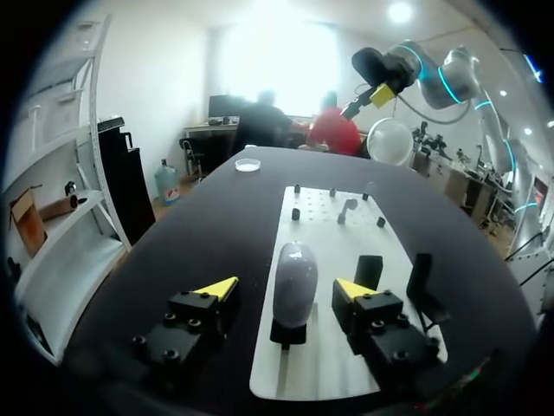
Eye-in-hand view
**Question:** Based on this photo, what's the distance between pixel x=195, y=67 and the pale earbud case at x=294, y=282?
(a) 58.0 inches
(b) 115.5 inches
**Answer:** b

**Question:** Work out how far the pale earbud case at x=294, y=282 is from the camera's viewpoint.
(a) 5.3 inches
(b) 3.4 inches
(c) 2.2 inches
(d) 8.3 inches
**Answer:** b

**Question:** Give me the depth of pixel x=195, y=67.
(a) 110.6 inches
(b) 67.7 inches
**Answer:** b

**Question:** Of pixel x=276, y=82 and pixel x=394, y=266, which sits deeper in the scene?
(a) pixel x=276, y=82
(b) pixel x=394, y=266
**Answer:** a

